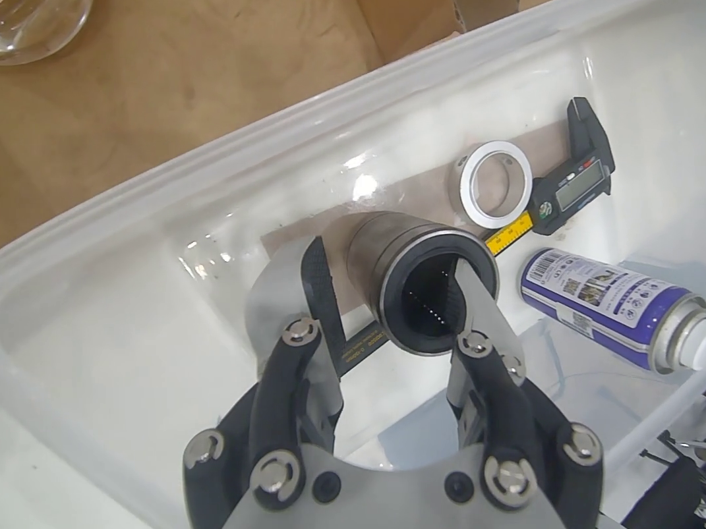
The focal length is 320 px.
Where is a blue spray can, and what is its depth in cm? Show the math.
Location: (602, 310)
Endpoints: (617, 355), (646, 275)
Size in the image = √((646 − 617)² + (355 − 275)²) = 85 px
Real size ≈ 4.3 cm
Depth = focal length × real size ÷ size in the image = 320 × 4.3 ÷ 85 = 16.2 cm
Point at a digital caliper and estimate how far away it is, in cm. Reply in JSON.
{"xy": [574, 178], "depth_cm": 19.7}
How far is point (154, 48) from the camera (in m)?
0.128
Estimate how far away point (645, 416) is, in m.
0.156
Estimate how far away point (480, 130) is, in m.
0.186
